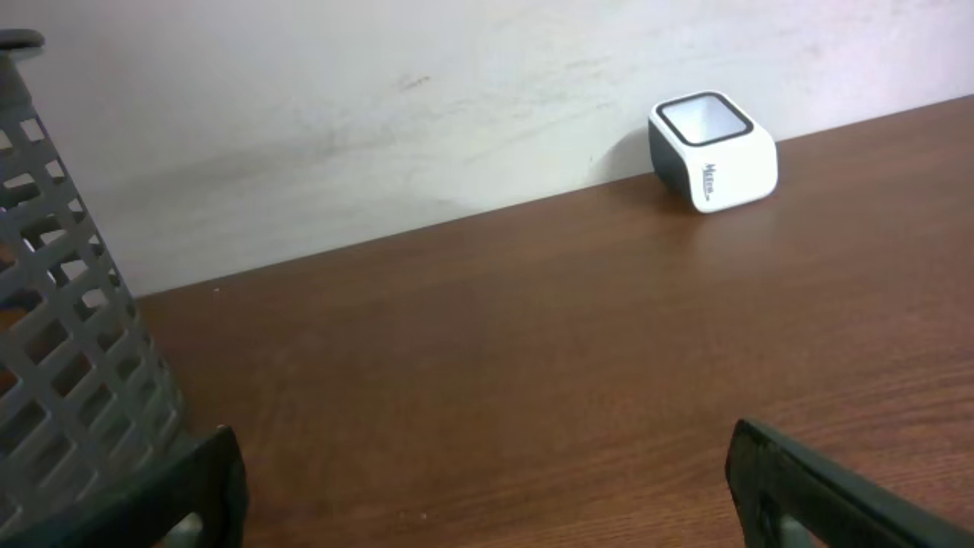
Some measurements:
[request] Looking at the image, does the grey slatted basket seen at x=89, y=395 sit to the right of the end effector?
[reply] nope
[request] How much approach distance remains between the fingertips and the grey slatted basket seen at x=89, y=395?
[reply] 5.7 in
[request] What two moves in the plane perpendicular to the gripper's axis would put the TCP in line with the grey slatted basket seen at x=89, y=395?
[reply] left by 8.8 in, then down by 4.2 in
